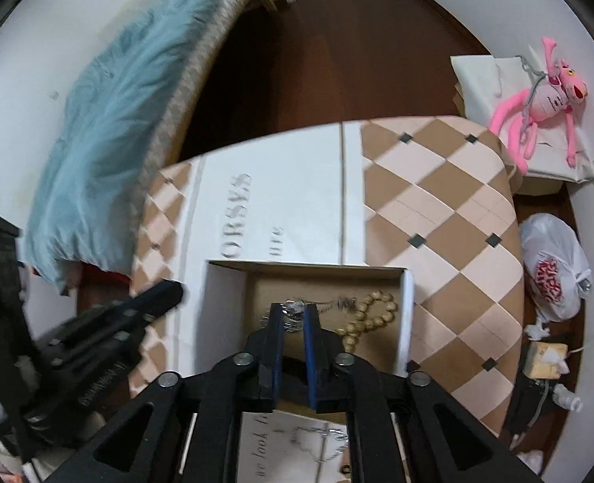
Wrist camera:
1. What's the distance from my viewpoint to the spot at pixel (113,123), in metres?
0.378 metres
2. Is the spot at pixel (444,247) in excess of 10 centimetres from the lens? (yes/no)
yes
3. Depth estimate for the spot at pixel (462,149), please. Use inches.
8.5 inches
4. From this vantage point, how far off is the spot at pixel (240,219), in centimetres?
30.6 centimetres
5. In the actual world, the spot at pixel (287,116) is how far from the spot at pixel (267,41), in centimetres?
82.1 centimetres
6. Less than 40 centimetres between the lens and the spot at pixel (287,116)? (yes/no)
no
